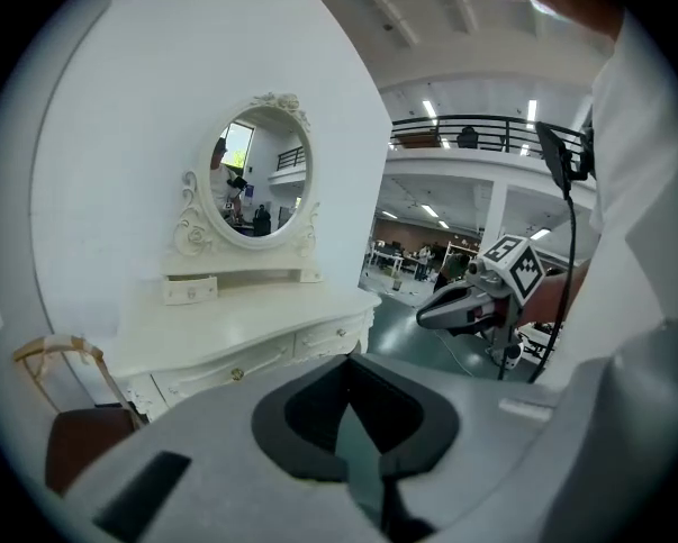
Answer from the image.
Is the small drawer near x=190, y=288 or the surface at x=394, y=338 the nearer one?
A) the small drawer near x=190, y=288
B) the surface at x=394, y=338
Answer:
A)
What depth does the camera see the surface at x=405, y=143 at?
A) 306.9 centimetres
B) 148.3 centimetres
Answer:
A)
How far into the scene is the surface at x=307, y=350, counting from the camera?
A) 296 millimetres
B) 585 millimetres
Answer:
B)
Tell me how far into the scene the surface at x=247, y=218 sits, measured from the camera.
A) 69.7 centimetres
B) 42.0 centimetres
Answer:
A)
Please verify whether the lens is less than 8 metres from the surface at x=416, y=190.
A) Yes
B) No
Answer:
A)
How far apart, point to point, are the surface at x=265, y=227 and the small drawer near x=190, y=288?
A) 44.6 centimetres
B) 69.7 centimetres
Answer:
A)
